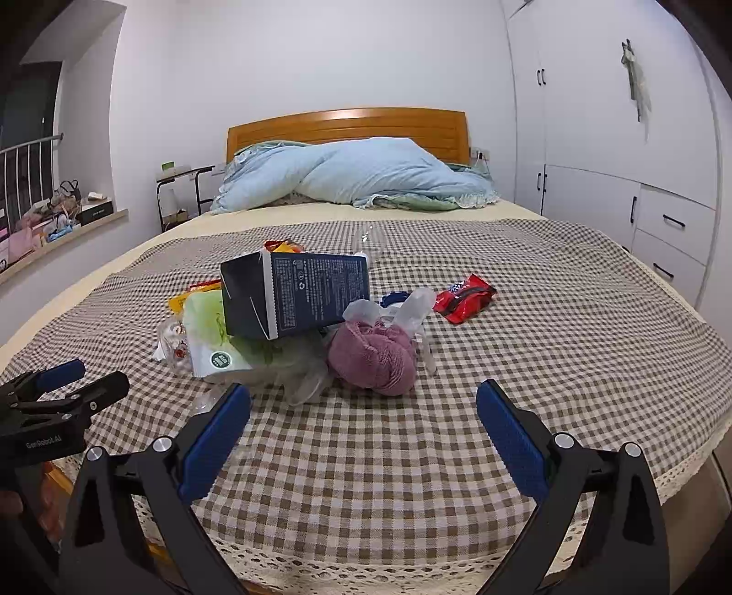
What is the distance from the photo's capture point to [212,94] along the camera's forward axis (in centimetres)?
154.4

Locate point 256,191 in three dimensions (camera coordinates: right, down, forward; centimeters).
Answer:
(-58.8, -62.1, 137.2)

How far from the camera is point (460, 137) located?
5.505 feet

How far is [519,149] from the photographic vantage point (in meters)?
1.670

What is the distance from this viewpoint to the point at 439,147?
1.716 m

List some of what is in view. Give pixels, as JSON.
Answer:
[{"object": "cluttered window sill", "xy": [60, 215]}, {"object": "dark blue carton", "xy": [298, 295]}, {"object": "green-white packet", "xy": [213, 339]}]

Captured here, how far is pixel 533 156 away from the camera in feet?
4.961

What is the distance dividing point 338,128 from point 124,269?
173.9 centimetres

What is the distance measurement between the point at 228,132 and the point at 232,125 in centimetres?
7.2

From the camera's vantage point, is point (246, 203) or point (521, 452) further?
point (246, 203)

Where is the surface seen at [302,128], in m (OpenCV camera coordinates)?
(-0.446, -1.259, 1.699)

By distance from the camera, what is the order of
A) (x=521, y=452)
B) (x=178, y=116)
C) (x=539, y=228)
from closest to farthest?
(x=521, y=452) < (x=539, y=228) < (x=178, y=116)

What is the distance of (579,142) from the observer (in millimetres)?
1003

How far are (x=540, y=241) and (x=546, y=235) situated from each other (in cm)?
10.2

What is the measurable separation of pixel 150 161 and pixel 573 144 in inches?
106.93

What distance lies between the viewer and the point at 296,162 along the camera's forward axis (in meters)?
1.346

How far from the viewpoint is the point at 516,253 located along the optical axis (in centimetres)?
47.1

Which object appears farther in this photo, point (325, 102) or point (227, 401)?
point (325, 102)
